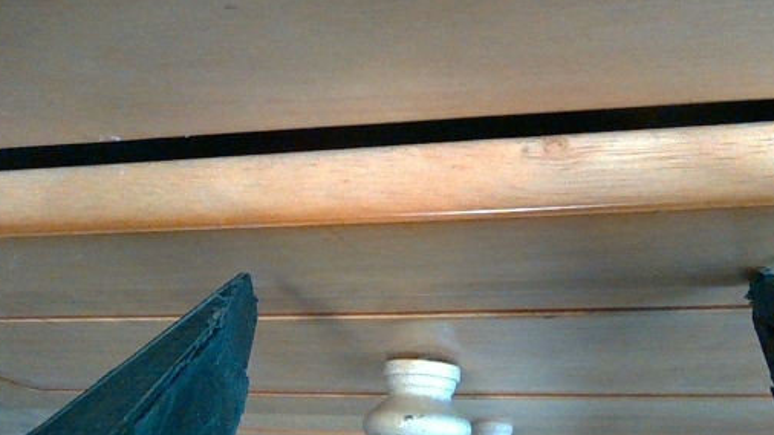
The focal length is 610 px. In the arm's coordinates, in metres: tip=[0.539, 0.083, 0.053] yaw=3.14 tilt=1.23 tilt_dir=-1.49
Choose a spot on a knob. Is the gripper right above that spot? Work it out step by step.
Knob: at (419, 408)
Where the gripper would land: (490, 288)
Offset right in the picture: about -0.022 m
Offset up in the picture: about -0.006 m
Picture right, in the arm's axes = (cos(yaw), sin(yaw)) = (cos(3.14), sin(3.14)) = (-1.000, 0.002)
Picture up, in the arm's axes = (-sin(yaw), cos(yaw)) = (-0.002, -1.000)
Move = offset right * picture right + offset up * picture up = -0.022 * (-1.000, 0.002) + (-0.006) * (-0.002, -1.000) = (0.022, 0.006) m
Target = tip + move = (0.539, 0.083) + (0.022, 0.006) = (0.561, 0.089) m
Length of the move = sqrt(0.022^2 + 0.006^2) = 0.023 m
Lined up (within 0.02 m)? 0.023 >= 0.02, so no
